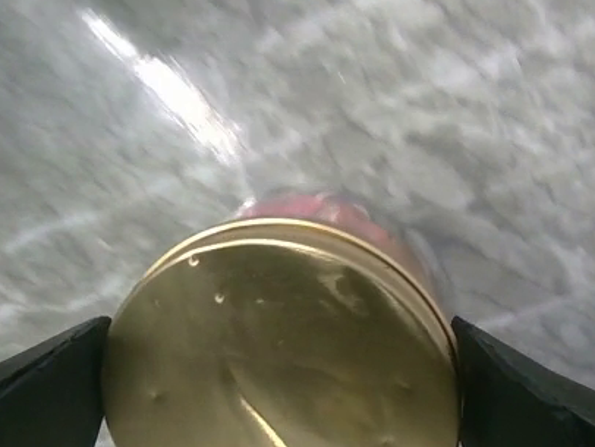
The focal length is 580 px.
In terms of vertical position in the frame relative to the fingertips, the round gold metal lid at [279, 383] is further down.
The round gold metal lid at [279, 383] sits 0.028 m from the gripper's fingertips.
